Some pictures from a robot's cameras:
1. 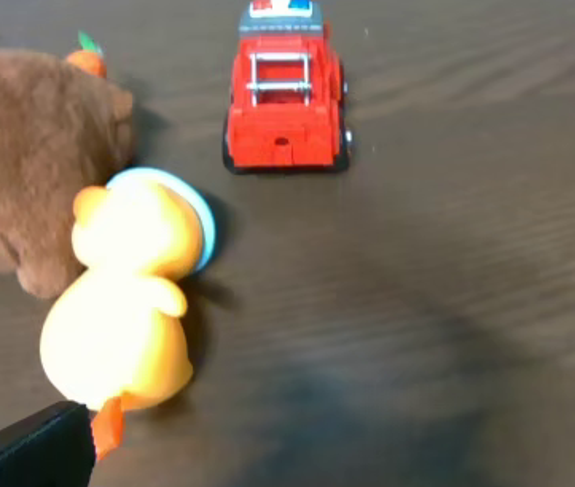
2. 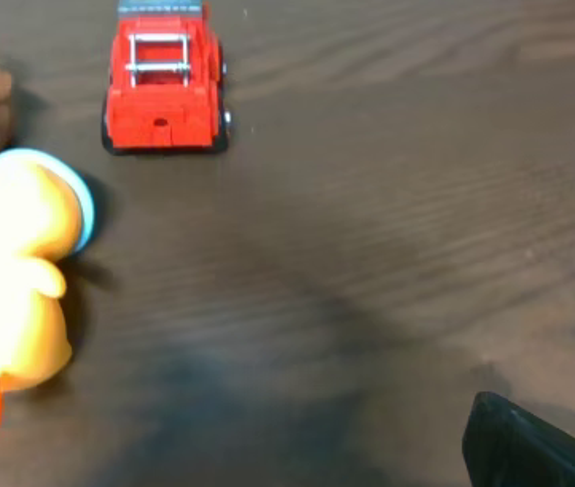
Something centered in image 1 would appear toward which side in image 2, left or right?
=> Left
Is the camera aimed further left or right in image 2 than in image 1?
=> Right
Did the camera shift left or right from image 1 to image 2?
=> Right
